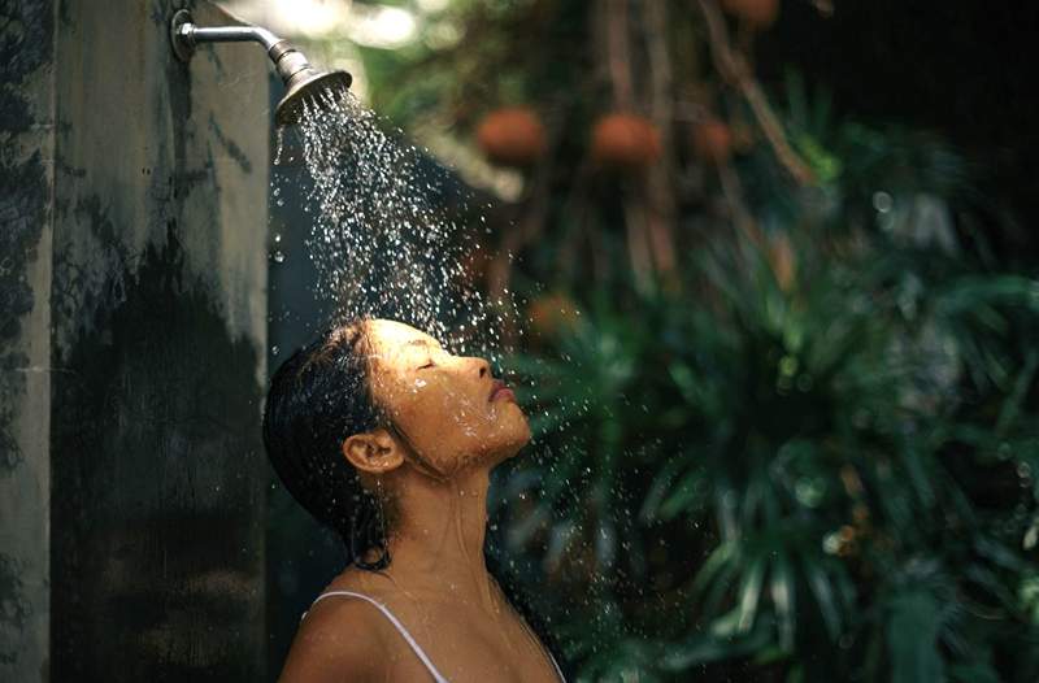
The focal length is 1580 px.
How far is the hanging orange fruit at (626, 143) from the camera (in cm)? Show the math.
Edge pixels: (590, 140), (661, 140)
Actual size ≈ 17.5 cm
Apparent size = 661 - 590 = 71 px
Distance = focal length × actual size / apparent size = 1580 × 17.5 / 71 = 389.4 cm
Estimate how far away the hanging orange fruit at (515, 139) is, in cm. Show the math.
Edge pixels: (475, 136), (547, 136)
Actual size ≈ 18.4 cm
Apparent size = 547 - 475 = 72 px
Distance = focal length × actual size / apparent size = 1580 × 18.4 / 72 = 403.8 cm
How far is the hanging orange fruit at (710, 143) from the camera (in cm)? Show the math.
Edge pixels: (713, 118), (713, 162)
Actual size ≈ 11.2 cm
Apparent size = 162 - 118 = 44 px
Distance = focal length × actual size / apparent size = 1580 × 11.2 / 44 = 402.2 cm
